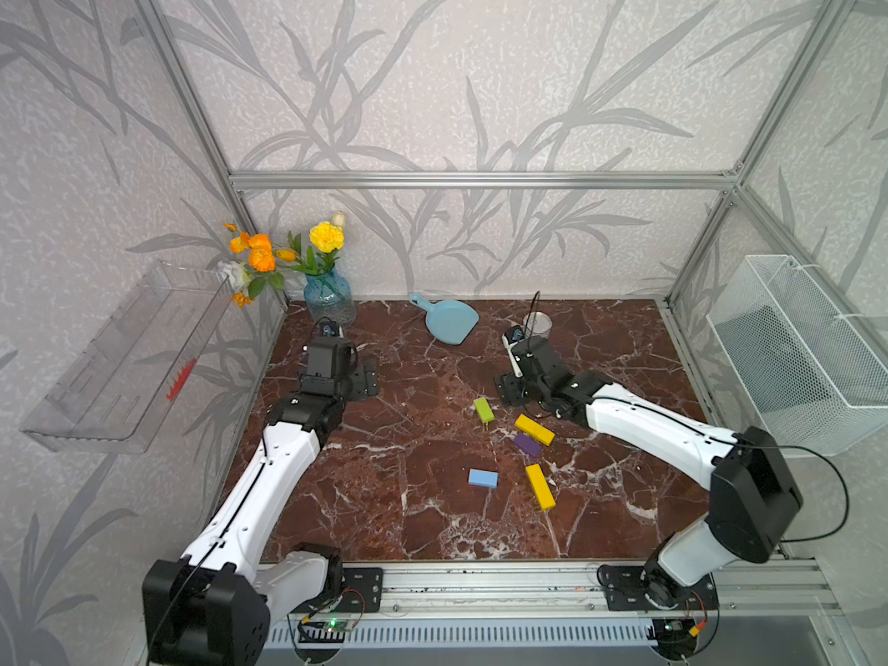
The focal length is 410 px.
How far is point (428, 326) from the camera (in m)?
1.137
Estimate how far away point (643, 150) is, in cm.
93.7
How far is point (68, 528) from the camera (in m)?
0.603
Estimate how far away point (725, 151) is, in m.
0.931
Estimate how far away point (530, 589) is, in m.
0.765
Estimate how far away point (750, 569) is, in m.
0.786
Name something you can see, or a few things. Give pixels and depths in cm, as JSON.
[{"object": "orange yellow flower bouquet", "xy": [266, 265], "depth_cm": 80.8}]
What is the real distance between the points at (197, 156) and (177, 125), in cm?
7.3
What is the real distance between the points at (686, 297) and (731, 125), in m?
0.488
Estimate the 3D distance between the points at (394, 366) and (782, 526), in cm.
83.1
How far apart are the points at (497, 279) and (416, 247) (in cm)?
26.3
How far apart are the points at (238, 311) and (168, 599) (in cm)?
79.2
